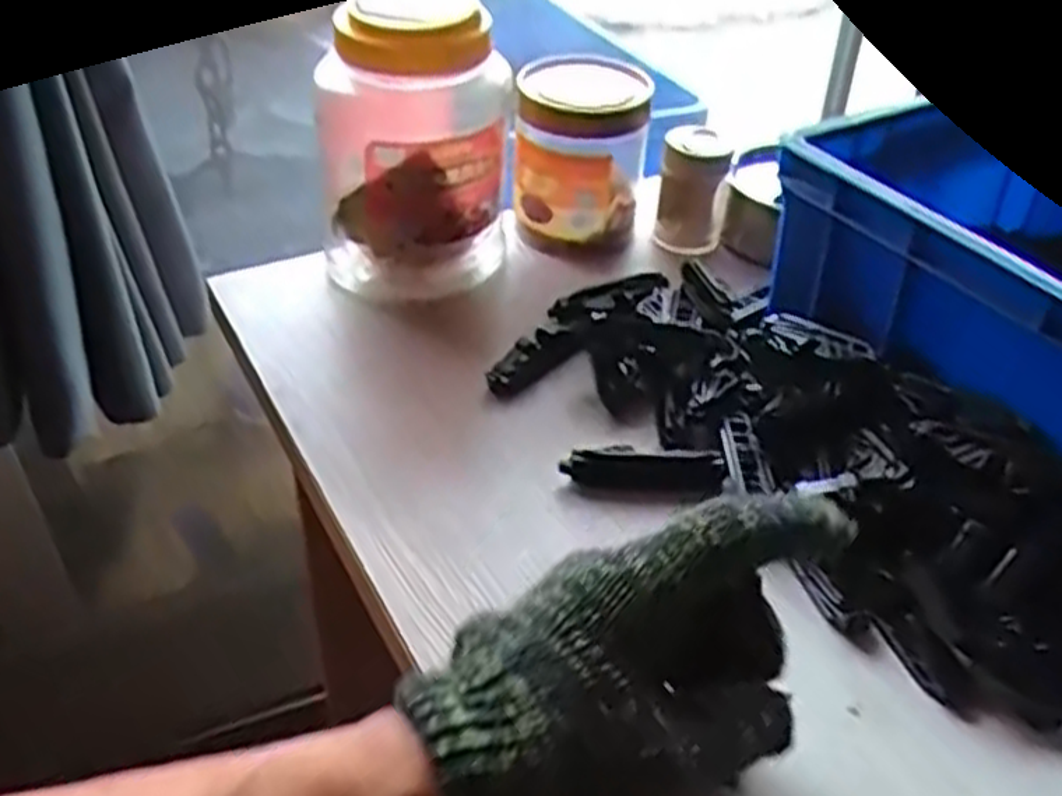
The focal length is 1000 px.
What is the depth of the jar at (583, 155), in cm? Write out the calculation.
Endpoints: (586, 55), (586, 253)
True span ≈ 13.1 cm
Span in pixels = 253 − 55 = 198 px
Distance from the camera = focal length × true span ÷ span in pixels = 1000 × 13.1 ÷ 198 = 66.2 cm
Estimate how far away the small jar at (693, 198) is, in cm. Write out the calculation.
Endpoints: (700, 124), (684, 255)
True span ≈ 8.8 cm
Span in pixels = √((700 − 684)² + (255 − 124)²) = 132 px
Distance from the camera = focal length × true span ÷ span in pixels = 1000 × 8.8 ÷ 132 = 66.7 cm
